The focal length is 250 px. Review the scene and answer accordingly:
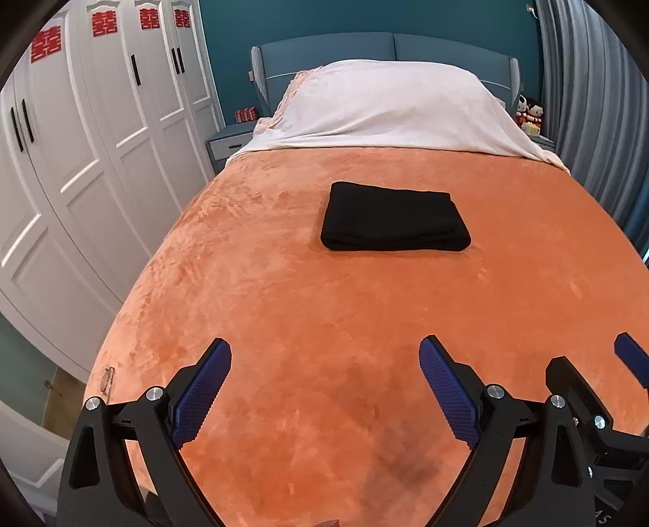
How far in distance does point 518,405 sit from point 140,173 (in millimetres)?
1624

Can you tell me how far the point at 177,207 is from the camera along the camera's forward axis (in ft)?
4.655

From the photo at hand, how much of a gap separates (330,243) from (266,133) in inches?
41.89

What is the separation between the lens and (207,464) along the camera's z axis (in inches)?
9.65

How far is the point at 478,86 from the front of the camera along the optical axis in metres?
0.772

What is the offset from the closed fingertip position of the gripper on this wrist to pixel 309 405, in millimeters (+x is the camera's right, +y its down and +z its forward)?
(-24, 149, 181)

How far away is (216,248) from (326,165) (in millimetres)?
497

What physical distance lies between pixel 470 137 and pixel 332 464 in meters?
1.214

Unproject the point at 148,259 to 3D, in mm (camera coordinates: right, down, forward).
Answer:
(-1018, -74, 1163)

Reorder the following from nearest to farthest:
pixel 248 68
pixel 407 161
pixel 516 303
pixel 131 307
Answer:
pixel 516 303 → pixel 131 307 → pixel 407 161 → pixel 248 68

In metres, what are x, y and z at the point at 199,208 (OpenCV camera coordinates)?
(-0.421, -0.211, 0.733)

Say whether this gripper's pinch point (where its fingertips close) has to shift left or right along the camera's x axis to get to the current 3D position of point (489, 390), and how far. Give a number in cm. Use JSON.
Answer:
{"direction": "right", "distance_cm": 6.0}

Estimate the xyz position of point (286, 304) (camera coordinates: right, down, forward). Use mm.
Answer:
(-72, 56, 441)

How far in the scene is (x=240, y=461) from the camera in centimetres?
25.3

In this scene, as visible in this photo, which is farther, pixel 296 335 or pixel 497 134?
pixel 497 134

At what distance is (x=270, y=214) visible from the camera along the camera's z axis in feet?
2.123

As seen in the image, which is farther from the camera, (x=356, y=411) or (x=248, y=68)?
(x=248, y=68)

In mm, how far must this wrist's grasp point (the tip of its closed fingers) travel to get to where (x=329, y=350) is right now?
255

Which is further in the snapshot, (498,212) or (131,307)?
(498,212)

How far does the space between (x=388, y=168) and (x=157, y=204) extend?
1.314 meters

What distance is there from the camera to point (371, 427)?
0.281 metres

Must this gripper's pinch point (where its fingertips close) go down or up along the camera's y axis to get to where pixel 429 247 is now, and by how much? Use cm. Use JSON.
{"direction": "up", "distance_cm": 8.7}

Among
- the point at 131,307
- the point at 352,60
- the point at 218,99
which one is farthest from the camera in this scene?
the point at 218,99

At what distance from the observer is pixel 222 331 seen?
1.343 feet

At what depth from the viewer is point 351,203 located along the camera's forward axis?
1.835 feet

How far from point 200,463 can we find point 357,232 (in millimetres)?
498

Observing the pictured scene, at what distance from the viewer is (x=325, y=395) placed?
0.321 m
